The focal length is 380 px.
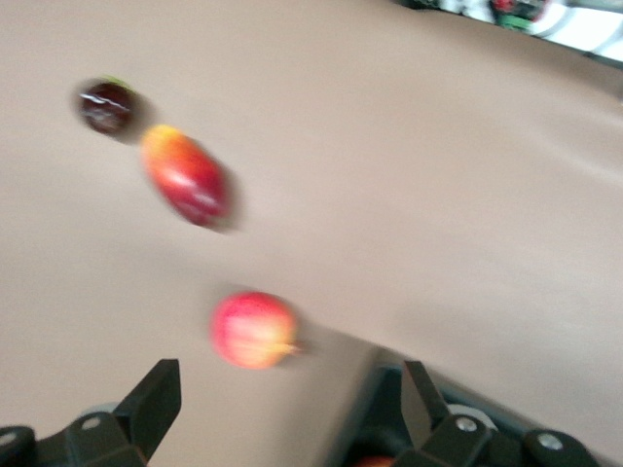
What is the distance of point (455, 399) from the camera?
403 mm

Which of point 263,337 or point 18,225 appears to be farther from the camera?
point 18,225

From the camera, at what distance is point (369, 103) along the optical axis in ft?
1.393

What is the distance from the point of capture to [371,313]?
16.41 inches

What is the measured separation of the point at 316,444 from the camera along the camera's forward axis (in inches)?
16.45

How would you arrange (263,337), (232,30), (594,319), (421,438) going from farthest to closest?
(232,30), (594,319), (263,337), (421,438)

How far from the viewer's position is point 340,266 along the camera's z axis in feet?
1.385

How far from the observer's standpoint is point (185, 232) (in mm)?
443

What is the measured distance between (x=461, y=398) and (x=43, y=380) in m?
0.490

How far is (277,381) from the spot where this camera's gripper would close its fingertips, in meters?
0.281

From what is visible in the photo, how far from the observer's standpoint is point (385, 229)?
0.418 m

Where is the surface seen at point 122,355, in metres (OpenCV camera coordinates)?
(-0.228, 0.140, 0.444)

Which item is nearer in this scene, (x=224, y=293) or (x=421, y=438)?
(x=421, y=438)

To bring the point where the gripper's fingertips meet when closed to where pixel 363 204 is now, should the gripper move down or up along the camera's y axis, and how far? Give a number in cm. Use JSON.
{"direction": "up", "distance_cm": 9.9}

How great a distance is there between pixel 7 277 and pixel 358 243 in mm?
434

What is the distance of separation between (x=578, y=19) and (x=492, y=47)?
8.0cm

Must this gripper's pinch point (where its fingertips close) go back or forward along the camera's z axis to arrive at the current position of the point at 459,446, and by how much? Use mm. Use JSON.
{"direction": "back", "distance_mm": 69}

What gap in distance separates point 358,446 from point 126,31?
0.558m

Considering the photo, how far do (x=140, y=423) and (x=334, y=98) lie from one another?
1.270 ft

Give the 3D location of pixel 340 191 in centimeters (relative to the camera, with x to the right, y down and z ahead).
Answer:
(2.9, -5.2, 42.5)

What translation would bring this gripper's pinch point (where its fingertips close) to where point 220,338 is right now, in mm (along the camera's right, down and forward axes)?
(-82, 37, 207)

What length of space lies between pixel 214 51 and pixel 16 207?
1.029 feet

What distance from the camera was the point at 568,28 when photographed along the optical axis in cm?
38.6

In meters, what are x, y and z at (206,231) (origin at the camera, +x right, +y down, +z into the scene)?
(-0.126, -0.008, 0.440)

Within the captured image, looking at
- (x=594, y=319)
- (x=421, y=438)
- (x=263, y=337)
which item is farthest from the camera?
(x=594, y=319)

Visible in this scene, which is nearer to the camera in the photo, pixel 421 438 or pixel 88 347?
pixel 421 438

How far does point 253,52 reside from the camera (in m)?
0.440
